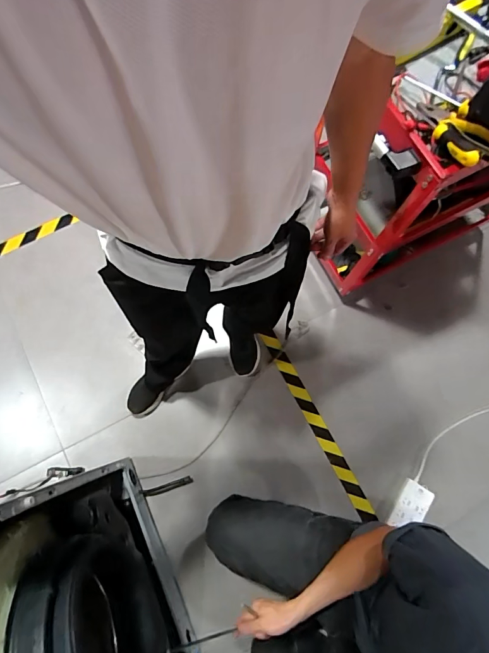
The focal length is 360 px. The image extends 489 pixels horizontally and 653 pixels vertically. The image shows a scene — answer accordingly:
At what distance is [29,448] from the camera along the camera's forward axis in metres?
1.23

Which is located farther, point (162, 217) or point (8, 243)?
point (8, 243)

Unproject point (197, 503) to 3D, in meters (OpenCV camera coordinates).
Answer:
(-0.148, 0.560, 1.144)

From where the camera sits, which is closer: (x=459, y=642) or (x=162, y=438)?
(x=459, y=642)

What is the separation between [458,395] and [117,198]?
4.083ft

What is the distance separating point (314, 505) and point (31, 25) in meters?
1.25

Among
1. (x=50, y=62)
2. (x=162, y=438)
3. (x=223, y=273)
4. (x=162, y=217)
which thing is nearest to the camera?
(x=50, y=62)

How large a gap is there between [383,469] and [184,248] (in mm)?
1090

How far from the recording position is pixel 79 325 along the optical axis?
1304 mm

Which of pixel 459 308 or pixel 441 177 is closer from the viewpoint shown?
pixel 441 177

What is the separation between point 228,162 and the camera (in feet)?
0.90

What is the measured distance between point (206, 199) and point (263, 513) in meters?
0.85

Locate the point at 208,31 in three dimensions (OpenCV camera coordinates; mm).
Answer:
(-18, -151, 190)

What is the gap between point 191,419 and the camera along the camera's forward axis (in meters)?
1.21

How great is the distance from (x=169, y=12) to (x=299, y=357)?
1.14 meters

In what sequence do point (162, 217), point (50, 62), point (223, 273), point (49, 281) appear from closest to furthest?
1. point (50, 62)
2. point (162, 217)
3. point (223, 273)
4. point (49, 281)

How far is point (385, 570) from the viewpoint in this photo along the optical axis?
712mm

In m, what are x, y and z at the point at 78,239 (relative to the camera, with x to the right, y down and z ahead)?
(-0.617, -0.322, 1.373)

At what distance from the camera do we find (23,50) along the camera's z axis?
0.602 feet

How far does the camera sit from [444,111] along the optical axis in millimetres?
683

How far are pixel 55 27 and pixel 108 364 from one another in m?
1.20

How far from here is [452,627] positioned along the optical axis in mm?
511

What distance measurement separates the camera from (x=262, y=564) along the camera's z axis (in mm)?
842
